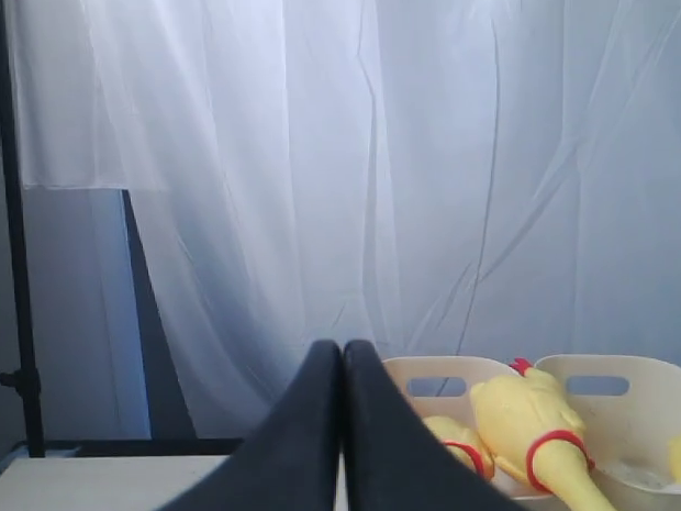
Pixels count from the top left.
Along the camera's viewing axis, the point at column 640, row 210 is 77cm out.
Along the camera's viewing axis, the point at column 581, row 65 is 73cm out.
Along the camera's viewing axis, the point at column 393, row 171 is 78cm out.
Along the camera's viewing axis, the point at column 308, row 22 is 74cm out.
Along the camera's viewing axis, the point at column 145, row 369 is 106cm out.
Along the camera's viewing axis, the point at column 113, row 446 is 105cm out.
